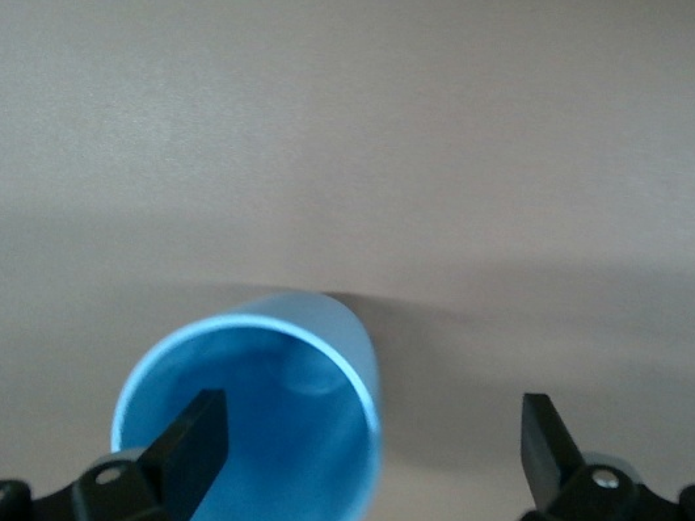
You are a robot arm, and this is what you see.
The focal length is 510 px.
fingertips to the cup at (253,427), forward component along the gripper's axis only? Report lengths in inches.
=> 1.9
How big is the sideways gap from the hand to the cup at (253,427), and which way? Report lengths in inches. Use signs: + is right.
=> -2.2
From what the wrist cam shows, up or down to be dead-on the cup at (253,427)?
=> down
